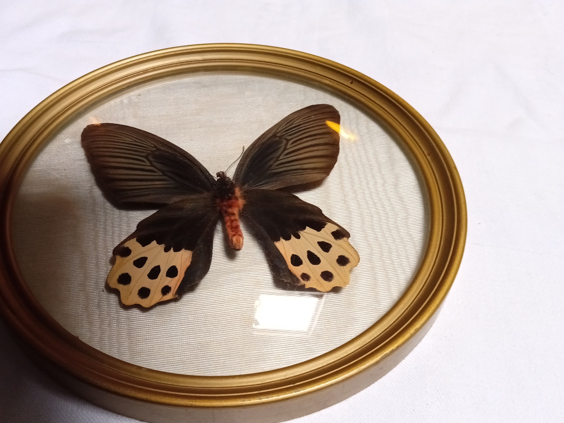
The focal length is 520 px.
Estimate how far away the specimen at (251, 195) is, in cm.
19.1
